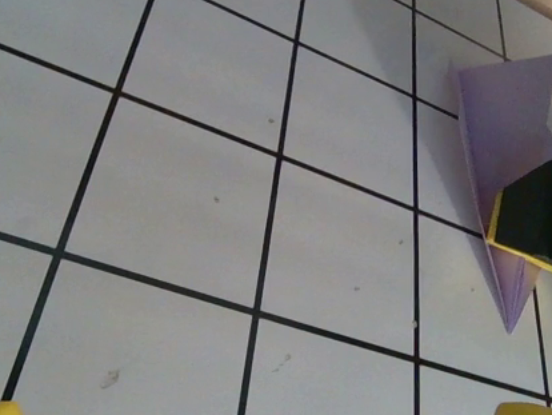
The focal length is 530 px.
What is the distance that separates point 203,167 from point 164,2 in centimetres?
11.9

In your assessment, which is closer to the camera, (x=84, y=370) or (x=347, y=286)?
(x=84, y=370)

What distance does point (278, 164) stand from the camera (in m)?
0.315

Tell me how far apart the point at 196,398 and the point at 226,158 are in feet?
0.435

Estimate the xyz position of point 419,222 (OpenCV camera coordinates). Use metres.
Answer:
(0.092, 0.010, 0.345)

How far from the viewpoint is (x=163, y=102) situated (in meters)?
0.298

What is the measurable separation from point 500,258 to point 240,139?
7.71 inches

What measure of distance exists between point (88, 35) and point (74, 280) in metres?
0.146

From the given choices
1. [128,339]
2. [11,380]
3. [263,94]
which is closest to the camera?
[11,380]

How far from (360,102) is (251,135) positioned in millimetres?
97

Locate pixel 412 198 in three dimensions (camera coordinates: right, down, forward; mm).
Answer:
(89, -6, 352)

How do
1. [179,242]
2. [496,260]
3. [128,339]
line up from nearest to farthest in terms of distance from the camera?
[128,339], [179,242], [496,260]

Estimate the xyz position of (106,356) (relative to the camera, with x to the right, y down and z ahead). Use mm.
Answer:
(-74, 65, 223)

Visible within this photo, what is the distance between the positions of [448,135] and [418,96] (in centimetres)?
3.7

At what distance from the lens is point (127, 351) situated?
22.7cm

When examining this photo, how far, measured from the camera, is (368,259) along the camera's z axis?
31.2cm

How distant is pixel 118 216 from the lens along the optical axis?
0.254 m

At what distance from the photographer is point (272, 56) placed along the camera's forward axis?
1.162 ft

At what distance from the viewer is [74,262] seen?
235 millimetres

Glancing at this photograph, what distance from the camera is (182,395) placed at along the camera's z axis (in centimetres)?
23.0

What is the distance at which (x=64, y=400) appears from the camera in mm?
207

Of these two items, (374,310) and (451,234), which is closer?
(374,310)

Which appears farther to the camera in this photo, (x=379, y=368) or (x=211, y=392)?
(x=379, y=368)
